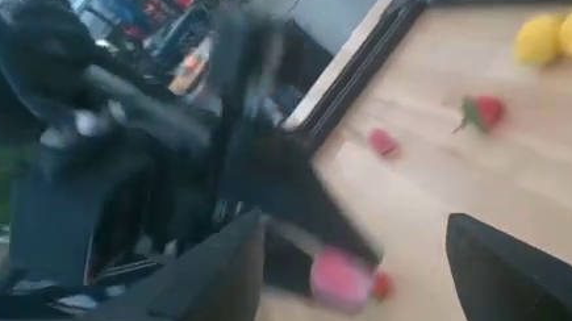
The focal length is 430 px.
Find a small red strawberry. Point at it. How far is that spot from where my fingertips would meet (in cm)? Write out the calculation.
Where the fingertips would meet: pixel (366, 237), depth ≈ 10.9 cm
Small red strawberry: pixel (484, 107), depth ≈ 41.8 cm
Forward = object depth - fingertip depth = 41.8 - 10.9 = 30.9 cm
Right of the fingertips ≈ 14.6 cm
Down from the fingertips ≈ -7.5 cm
Straight-line distance = sqrt(forward^2 + right^2 + down^2) = sqrt(30.9^2 + 14.6^2 + (-7.5)^2) = 35.0 cm
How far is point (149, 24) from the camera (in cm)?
399.8
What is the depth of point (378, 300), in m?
0.412
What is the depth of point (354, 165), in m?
0.579
